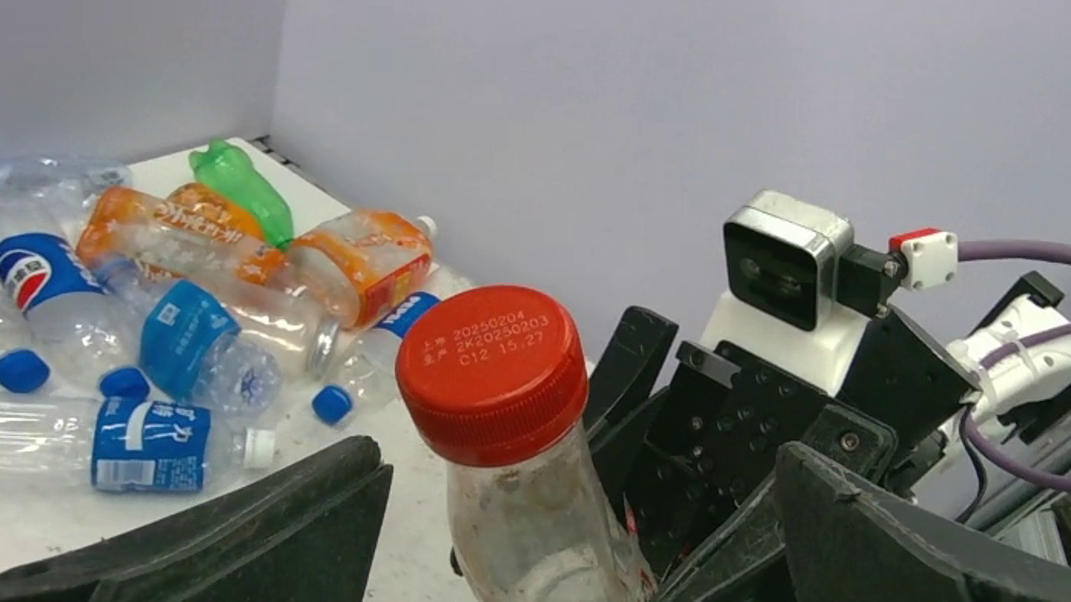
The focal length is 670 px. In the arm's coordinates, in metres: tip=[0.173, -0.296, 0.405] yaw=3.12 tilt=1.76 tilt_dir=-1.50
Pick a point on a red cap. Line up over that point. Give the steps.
Red cap: at (492, 369)
Where the gripper would land: (570, 461)
Error right in the image ≈ -0.025 m
Error up in the image ≈ -0.002 m
Image right, in the arm's axes = (cos(yaw), sin(yaw)) = (cos(3.12), sin(3.12)) = (-1.000, 0.022)
Image up, in the arm's axes = (-sin(yaw), cos(yaw)) = (-0.022, -1.000)
Move = error right * image right + error up * image up = -0.025 * (-1.000, 0.022) + (-0.002) * (-0.022, -1.000) = (0.025, 0.001) m
Goal = tip + move = (0.173, -0.296) + (0.025, 0.001) = (0.198, -0.295) m
Distance to move = sqrt(0.025^2 + 0.001^2) = 0.025 m
Lined up to begin with (within 0.02 m)? 0.025 >= 0.02, so no
